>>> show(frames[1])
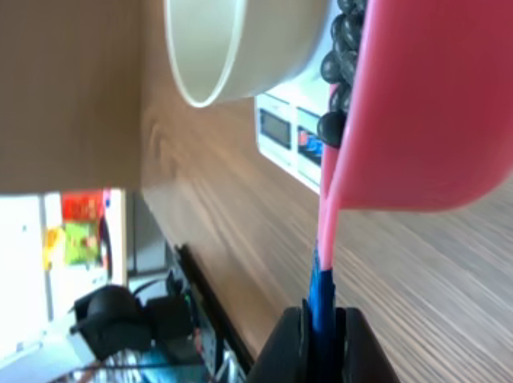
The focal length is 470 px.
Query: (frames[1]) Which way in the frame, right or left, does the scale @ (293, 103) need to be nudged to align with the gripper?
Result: Right
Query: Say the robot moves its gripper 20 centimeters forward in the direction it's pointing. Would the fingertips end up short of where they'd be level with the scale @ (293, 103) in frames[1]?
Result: Yes
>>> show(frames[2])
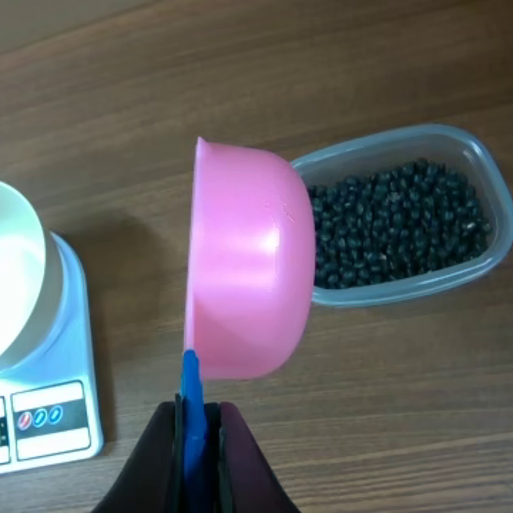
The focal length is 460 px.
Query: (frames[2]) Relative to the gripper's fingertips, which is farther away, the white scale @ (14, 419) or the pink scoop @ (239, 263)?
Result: The white scale
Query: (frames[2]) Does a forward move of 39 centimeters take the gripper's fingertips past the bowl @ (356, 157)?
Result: Yes
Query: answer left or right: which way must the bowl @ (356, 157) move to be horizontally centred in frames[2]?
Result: Left
